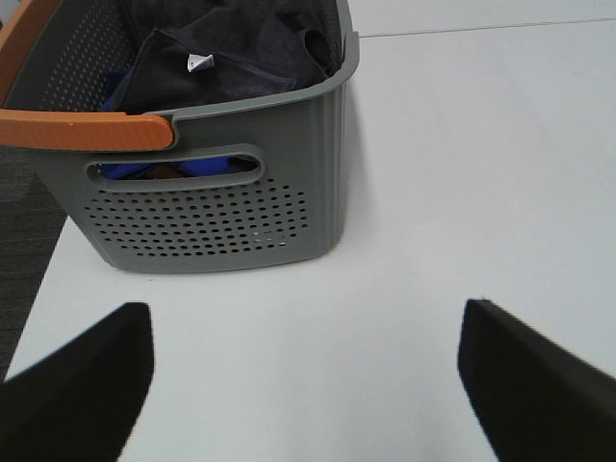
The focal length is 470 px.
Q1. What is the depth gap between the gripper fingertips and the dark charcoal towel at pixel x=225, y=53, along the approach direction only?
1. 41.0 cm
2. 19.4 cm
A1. 1. 41.0 cm

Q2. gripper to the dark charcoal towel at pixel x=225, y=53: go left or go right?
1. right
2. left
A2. 2. left

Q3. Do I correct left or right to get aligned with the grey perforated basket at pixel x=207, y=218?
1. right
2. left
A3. 2. left

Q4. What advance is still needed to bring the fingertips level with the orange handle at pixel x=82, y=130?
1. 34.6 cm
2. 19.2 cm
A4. 2. 19.2 cm

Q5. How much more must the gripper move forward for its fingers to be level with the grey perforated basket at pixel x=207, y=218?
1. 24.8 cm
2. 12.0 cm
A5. 1. 24.8 cm

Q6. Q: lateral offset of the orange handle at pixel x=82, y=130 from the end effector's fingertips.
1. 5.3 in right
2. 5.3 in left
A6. 2. 5.3 in left

